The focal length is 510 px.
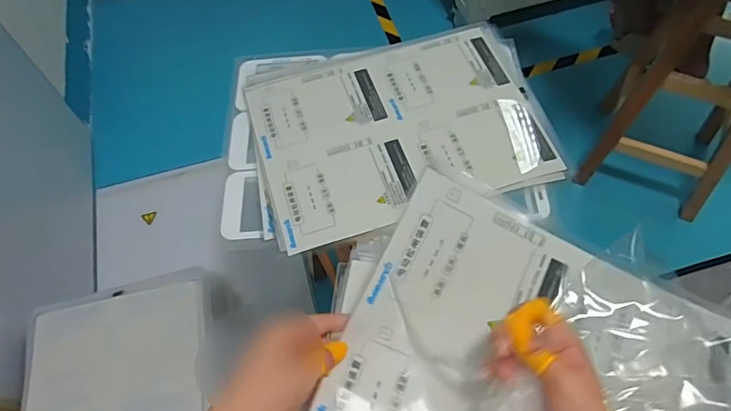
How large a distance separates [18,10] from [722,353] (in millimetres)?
1790

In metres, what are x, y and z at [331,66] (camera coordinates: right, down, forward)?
(-0.050, -0.208, 0.770)

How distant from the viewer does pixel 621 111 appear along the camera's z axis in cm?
116.3

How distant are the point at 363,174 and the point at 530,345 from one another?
34.7cm

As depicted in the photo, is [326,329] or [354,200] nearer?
[326,329]

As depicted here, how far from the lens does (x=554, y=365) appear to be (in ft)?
1.23

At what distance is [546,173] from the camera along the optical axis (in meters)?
0.66

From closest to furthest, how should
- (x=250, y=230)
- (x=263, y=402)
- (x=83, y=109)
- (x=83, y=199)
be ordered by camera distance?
(x=263, y=402)
(x=250, y=230)
(x=83, y=199)
(x=83, y=109)

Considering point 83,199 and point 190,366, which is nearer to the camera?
point 190,366

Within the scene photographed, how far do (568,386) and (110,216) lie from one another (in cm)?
141.3

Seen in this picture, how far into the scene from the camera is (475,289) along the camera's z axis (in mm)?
479

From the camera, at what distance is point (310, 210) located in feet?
2.13

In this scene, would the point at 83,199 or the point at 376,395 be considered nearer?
the point at 376,395

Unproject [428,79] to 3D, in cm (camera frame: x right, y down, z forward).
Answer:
(9.2, -18.4, 74.2)

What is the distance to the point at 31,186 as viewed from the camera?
1.13 meters

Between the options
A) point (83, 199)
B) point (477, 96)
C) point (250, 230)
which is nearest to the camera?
point (250, 230)

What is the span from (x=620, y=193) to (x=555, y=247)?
1036 millimetres

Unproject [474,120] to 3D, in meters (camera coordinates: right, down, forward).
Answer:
(0.149, -0.116, 0.698)

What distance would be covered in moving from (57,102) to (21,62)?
6.30 inches

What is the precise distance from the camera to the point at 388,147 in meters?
0.69

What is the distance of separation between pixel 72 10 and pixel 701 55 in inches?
75.90

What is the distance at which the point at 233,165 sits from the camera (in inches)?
27.52

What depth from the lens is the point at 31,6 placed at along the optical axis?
1.53 meters
